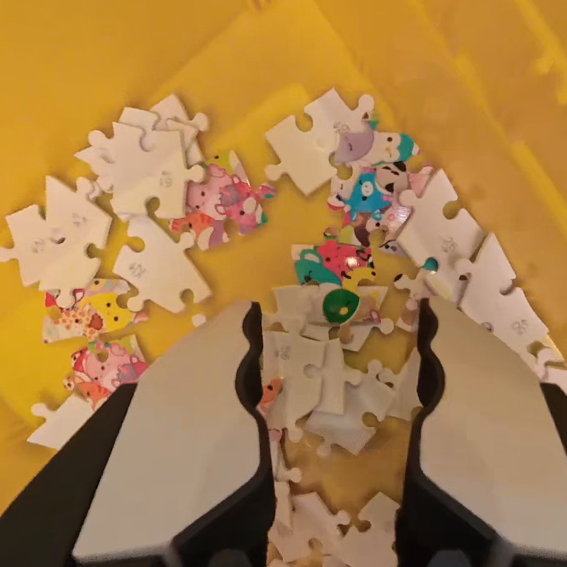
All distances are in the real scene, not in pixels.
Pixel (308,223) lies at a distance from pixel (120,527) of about 4 inches.
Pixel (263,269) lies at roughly 6 inches from the camera.
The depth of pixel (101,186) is 6 inches.
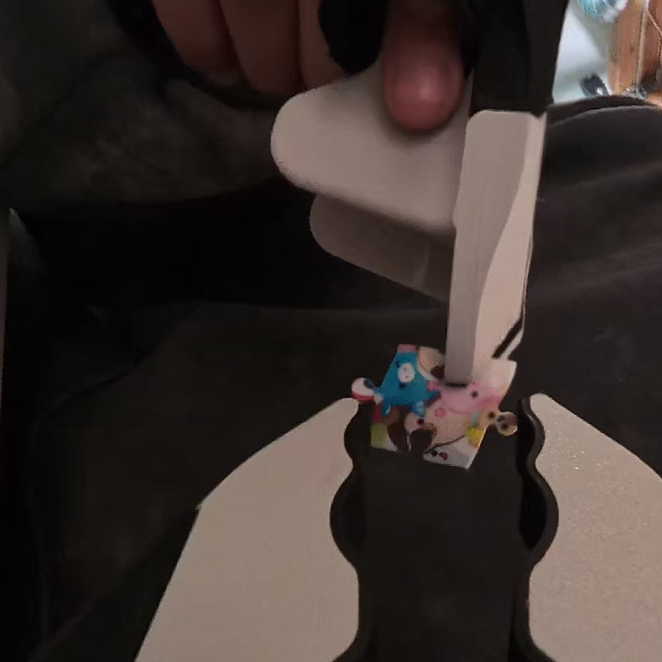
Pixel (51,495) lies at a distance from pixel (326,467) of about 10 inches.
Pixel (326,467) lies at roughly 4 inches from the camera.
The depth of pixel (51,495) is 12 inches.
